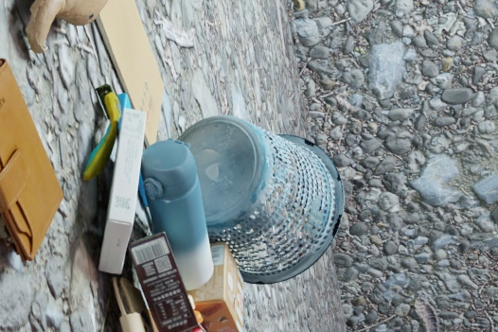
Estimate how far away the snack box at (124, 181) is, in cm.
89.4
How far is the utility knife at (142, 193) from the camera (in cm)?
103.7
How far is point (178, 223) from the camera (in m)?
0.978
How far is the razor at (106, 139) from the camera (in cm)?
90.7
